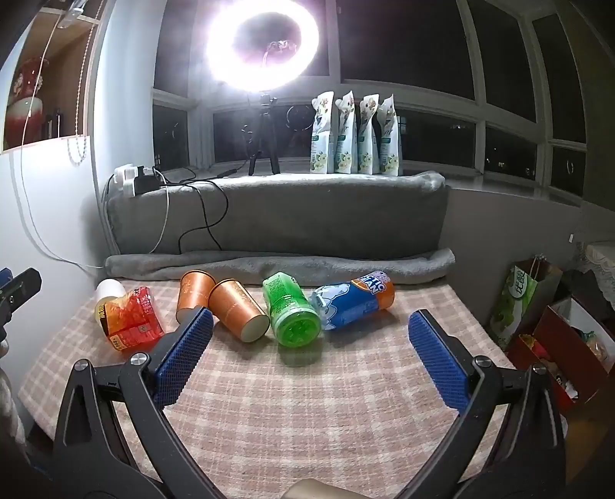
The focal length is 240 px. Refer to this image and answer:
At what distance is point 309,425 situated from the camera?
0.624ft

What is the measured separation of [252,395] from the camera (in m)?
0.226

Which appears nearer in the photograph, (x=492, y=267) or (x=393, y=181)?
(x=393, y=181)

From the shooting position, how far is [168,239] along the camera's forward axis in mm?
481

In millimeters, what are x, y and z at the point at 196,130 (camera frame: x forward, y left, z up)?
(1029, 580, 579)

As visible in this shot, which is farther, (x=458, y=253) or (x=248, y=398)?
(x=458, y=253)

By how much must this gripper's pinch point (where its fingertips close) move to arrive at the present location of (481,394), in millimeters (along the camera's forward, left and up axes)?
(-81, -53, -11)

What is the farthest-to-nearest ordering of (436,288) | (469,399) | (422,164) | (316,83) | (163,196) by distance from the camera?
(422,164)
(316,83)
(163,196)
(436,288)
(469,399)

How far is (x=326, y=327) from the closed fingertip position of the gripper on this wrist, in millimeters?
199

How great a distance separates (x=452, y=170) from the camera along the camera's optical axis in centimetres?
112.9

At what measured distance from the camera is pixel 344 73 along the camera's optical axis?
0.963 metres

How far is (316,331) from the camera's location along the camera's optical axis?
0.300 metres

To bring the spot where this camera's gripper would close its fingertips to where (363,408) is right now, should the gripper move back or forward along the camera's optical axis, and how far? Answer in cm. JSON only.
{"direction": "forward", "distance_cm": 7.6}

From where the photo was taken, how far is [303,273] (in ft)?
1.436

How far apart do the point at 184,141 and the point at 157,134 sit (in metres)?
0.242

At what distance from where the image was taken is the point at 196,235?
0.473 metres

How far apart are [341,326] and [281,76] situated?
1.701 ft

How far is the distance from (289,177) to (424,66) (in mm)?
1168

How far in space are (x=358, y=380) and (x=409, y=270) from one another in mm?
242

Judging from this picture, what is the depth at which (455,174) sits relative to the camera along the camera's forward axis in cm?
113.1

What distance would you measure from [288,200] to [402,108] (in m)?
1.002

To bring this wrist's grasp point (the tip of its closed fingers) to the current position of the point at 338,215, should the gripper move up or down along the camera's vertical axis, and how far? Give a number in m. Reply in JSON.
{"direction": "up", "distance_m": 0.088}

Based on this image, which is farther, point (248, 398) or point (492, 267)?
point (492, 267)

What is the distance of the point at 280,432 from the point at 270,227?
0.363 metres

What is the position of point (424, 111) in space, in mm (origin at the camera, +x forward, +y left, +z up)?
(1010, -618, 701)

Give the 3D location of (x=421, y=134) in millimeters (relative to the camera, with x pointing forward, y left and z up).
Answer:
(1082, -609, 587)

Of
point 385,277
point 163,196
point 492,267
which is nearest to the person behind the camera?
point 385,277
